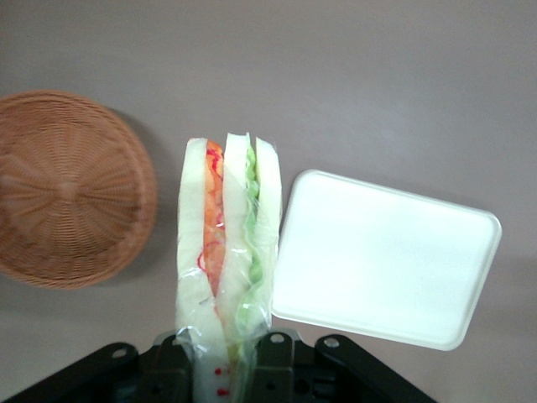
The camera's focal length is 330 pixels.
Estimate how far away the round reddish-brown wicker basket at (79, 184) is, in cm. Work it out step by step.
True span ≈ 28.7 cm
Edges: (78, 96), (78, 287)
Span in the image = 287 - 96 = 191 px
Depth = focal length × true span / span in the image = 330 × 28.7 / 191 = 49.6 cm
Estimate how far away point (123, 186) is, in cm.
52.2
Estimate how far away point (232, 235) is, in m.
0.128
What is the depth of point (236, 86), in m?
0.525
